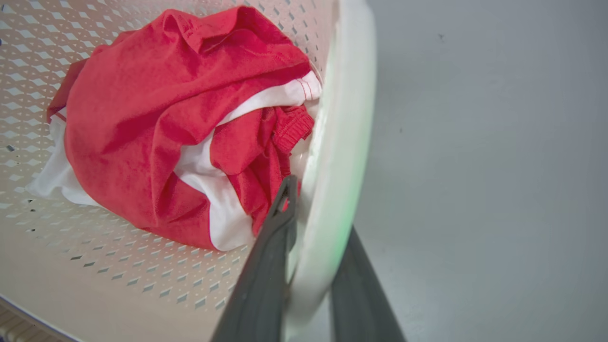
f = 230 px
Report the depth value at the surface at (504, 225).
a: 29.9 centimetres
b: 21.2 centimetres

b: 21.2 centimetres

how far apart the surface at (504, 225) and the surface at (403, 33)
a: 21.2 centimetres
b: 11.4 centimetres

a: 21.2 centimetres

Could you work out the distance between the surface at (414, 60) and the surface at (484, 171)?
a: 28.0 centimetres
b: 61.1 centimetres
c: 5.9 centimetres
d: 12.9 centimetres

d: 12.9 centimetres

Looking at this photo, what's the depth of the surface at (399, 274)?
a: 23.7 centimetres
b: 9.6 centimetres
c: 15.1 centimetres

a: 23.7 centimetres

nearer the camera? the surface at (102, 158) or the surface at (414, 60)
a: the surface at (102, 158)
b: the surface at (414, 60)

a: the surface at (102, 158)

